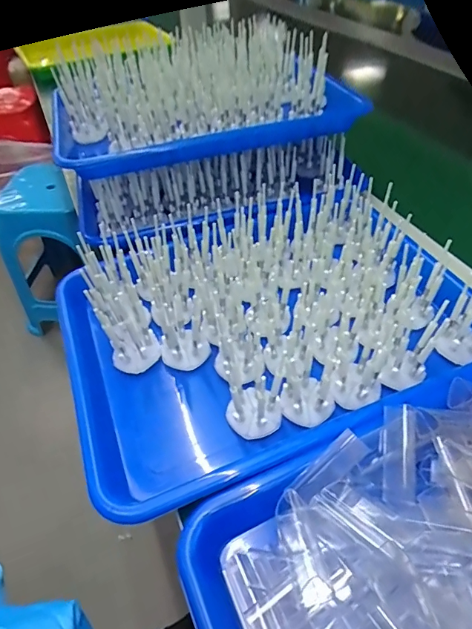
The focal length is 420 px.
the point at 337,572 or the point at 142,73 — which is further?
the point at 142,73

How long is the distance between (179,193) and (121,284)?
0.425 feet

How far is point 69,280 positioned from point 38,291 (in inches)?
55.69

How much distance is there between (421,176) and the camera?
4.357ft

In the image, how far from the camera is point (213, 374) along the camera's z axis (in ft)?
1.102

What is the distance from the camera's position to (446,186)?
4.455 ft

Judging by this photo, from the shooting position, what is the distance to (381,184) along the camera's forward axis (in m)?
1.118

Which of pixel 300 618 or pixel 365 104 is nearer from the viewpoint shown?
pixel 300 618

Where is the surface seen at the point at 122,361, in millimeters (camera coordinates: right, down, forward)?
(-90, 37, 334)

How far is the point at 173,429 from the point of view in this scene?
314mm

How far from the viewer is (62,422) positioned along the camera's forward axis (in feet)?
6.039

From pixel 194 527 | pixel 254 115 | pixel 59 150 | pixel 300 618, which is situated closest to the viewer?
pixel 300 618

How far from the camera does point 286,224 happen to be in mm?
410

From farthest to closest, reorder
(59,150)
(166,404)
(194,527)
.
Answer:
(59,150)
(166,404)
(194,527)

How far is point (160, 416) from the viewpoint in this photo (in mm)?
326

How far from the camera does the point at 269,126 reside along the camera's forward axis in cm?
43.9

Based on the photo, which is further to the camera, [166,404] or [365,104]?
[365,104]

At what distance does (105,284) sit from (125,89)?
20.4 cm

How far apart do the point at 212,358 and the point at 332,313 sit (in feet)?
0.348

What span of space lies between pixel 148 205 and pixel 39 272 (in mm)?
1264

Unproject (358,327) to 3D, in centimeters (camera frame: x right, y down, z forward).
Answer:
(9.7, 1.0, 33.4)

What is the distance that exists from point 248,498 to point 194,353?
122mm

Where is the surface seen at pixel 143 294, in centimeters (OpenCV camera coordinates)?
(-8.9, -1.9, 40.9)
